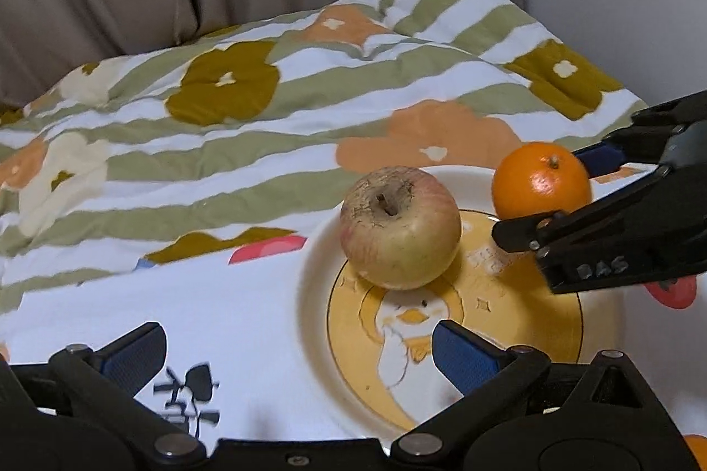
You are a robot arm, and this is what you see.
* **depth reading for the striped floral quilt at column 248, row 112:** 75.8 cm.
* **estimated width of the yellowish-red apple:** 6.9 cm.
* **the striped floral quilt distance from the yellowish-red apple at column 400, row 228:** 60.6 cm.
